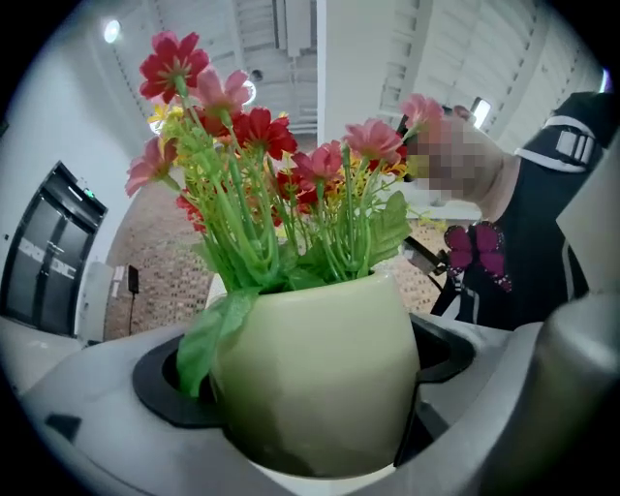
How much distance separates the camera from pixel (412, 201)? A rough figure will do. Answer: 2.2 meters
What distance separates pixel (197, 258) from the camera? A rough figure will do. Answer: 1.8 meters
What depth does the camera see pixel (411, 199) at? A rough figure will do. Answer: 2.2 meters
